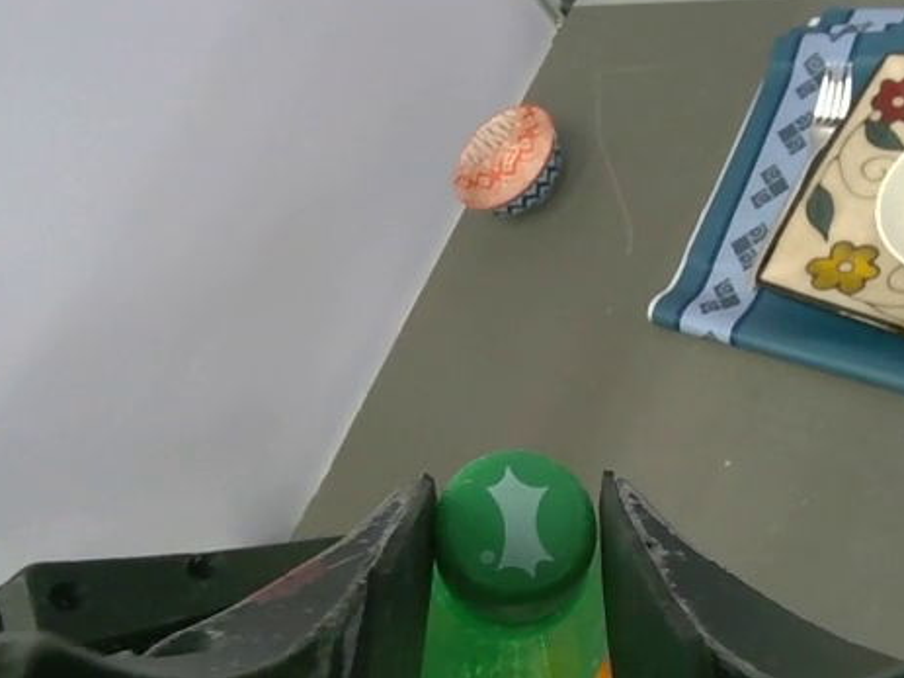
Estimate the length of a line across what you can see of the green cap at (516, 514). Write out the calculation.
Physical size: about 2.9 cm
Edge pixels: (516, 452), (516, 620)
Size in pixels = 620 - 452 = 168 px
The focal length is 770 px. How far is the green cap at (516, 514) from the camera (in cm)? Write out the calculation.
Distance = focal length * physical size / size in pixels = 770 * 2.9 / 168 = 13.3 cm
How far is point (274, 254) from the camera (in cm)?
74.9
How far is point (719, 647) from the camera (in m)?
0.071
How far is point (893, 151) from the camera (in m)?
0.558
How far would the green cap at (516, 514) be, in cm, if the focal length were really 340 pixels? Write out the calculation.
Distance = focal length * physical size / size in pixels = 340 * 2.9 / 168 = 5.9 cm
